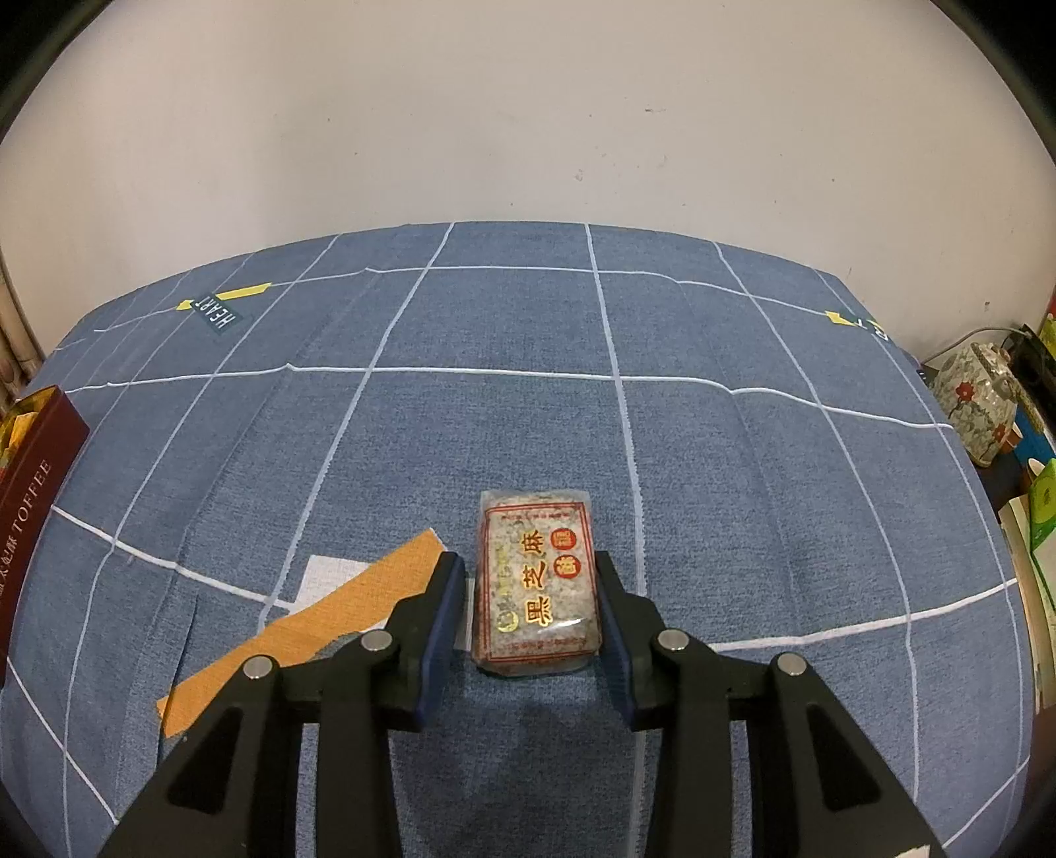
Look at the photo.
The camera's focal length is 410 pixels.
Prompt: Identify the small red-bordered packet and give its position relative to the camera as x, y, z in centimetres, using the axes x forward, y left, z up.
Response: [10.2, -0.4, -3.6]

